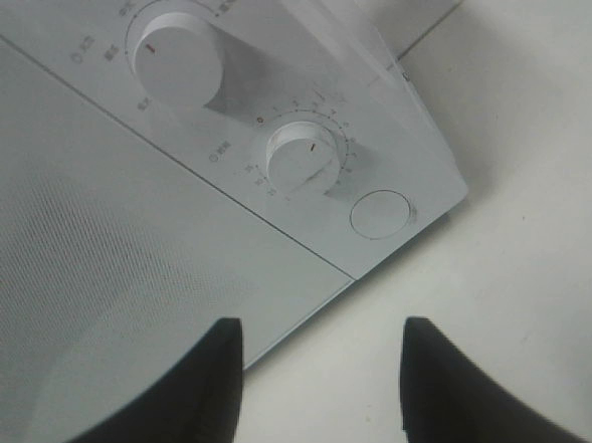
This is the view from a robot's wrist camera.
Q: Work out how far left or right the round button is from the claw. Measure in centimeters. Just the number. Use signs: + is right.
A: +3.8
Q: How deep is the round button relative to the fingertips, in the gripper's pointing direction? Measure in centimeters. Just the number.
A: 16.9
